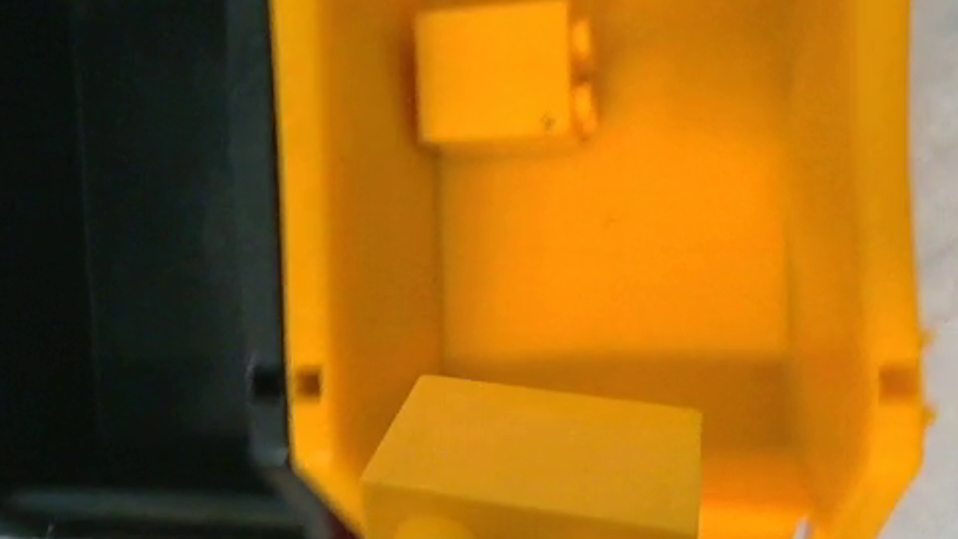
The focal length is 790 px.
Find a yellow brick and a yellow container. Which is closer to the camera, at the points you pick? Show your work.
Yellow brick: pixel (497, 66), depth ≈ 19.2 cm
Yellow container: pixel (701, 252), depth ≈ 21.8 cm
Comparison: 19.2 < 21.8
Closer to the camera: yellow brick
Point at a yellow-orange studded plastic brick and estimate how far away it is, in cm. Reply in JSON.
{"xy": [533, 512], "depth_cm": 6.8}
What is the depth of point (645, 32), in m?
0.215
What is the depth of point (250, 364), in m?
0.164
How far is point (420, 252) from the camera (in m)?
0.213
